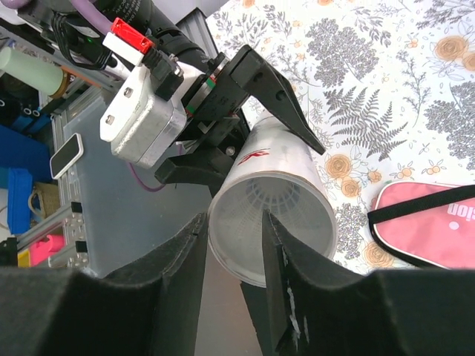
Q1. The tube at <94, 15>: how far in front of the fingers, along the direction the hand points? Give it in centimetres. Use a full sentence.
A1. Along where the gripper points, the separation between its tips and the tube at <94, 15> is 6.4 centimetres.

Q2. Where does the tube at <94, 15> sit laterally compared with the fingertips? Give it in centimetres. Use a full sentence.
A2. To be in line with the tube at <94, 15>, the fingertips should slide 6.6 centimetres to the left.

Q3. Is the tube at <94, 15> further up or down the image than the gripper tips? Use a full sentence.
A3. In the image, the tube at <94, 15> appears further up.

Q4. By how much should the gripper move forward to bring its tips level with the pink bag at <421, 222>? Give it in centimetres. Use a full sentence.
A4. The approach depth from the fingertips to the pink bag is about 12.9 centimetres.

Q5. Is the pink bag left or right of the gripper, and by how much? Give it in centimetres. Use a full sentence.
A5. Centering the tool tip on the pink bag calls for a sideways translation of 24.9 centimetres to the right.

